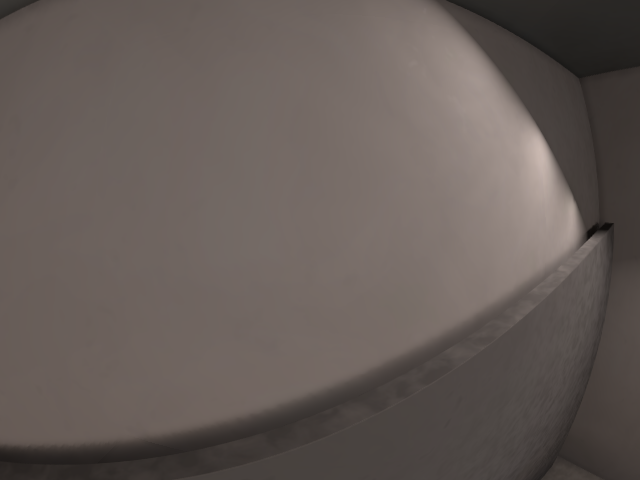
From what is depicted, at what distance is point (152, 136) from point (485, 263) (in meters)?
0.62

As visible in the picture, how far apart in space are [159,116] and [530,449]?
4.638 ft

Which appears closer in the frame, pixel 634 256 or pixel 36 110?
pixel 36 110

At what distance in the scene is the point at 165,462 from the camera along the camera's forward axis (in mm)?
254

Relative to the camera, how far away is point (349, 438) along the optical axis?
1.020 ft

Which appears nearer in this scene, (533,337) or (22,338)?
(22,338)

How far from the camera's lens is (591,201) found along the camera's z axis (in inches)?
34.04

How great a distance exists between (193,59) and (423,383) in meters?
0.55

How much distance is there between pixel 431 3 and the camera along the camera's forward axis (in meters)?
0.44

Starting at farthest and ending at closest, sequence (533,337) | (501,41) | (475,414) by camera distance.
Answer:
(501,41), (533,337), (475,414)

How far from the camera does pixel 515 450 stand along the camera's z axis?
1.919ft

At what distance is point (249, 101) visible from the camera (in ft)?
1.09

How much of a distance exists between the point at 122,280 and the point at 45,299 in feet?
0.42

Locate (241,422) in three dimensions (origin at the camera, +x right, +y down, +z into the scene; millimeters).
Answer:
(-118, 275, 362)

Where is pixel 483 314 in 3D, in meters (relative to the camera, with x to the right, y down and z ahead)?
(0.359, 0.164, 0.548)

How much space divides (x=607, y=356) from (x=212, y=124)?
1.97 m

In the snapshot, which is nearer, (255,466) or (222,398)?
(255,466)

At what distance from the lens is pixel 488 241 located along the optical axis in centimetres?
53.1

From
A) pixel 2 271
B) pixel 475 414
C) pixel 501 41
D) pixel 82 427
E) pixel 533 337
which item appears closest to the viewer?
pixel 2 271

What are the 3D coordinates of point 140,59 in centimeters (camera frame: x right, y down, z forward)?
(-23.3, -23.4, 27.0)

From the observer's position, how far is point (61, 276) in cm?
25.7

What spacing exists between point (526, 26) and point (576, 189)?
2.016 ft

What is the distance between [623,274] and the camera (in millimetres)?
837
